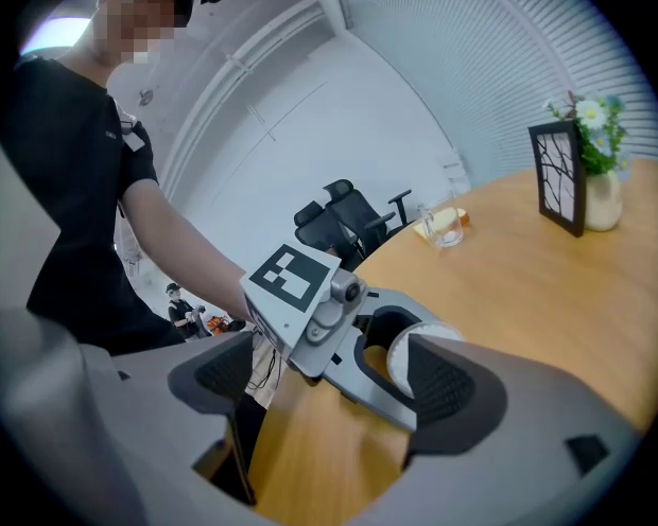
distance from point <296, 136> to the container at <400, 364> in metres? Leave out the unit.
2.15
Depth to the container at <400, 364>, please. In metres, please. Leave out the unit.
0.10
what is distance of point <448, 285> to the camera
In metres, please. Leave out the unit.
0.22
Give me the range from the camera to point <364, 178>. In metres, please. Leave out the unit.
1.56
Compute the depth of point <306, 178> in camera coordinates. In metres, please. Leave out the unit.
1.72
